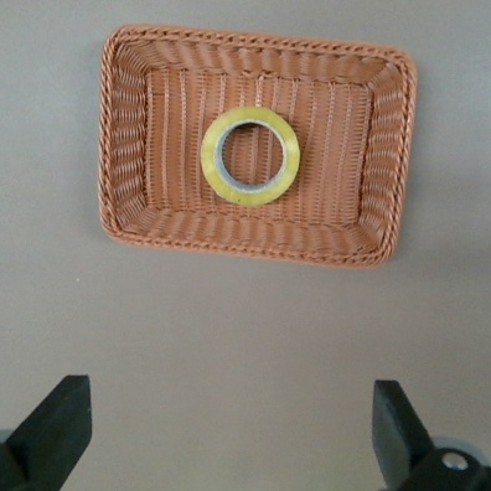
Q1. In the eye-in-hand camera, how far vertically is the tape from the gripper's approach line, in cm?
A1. 6.2 centimetres up

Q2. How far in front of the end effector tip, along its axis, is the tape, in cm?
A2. around 40.1 centimetres

